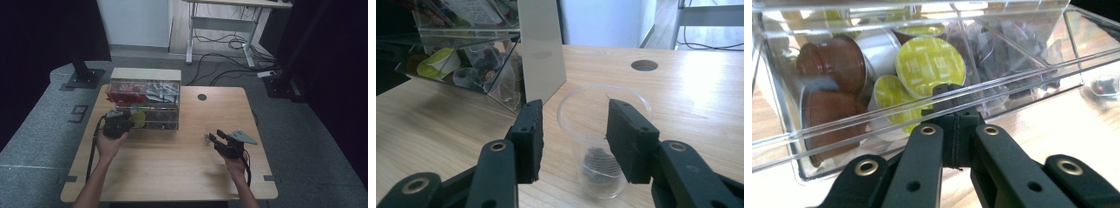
Between the point at (536, 54) and the point at (642, 9), which is nearer the lens? Answer: The point at (536, 54)
how far away is the point at (585, 27) from the camera in this shot
Answer in centimeters. Roughly is fine. Spell it out. Answer: One hundred seventy-nine centimetres
Which is at less depth: the point at (459, 145) or the point at (637, 38)? Answer: The point at (459, 145)
Along the viewing direction, how far away is the point at (470, 54), in centimeters? Roughly is fine. Spell it out. Answer: Twenty-seven centimetres
Length of the straight line joining the point at (642, 9) and the point at (585, 27), in centimeters? Roughly is fine. Spell it out. Answer: Fifty centimetres
The point at (490, 38) — depth, in centimeters? Roughly is fine. Spell it out. Answer: Twenty-seven centimetres
Give the 3D distance separating the point at (490, 38) and the point at (536, 54). Answer in centimeters. Roughly is fine. Spell it out. Answer: Seven centimetres
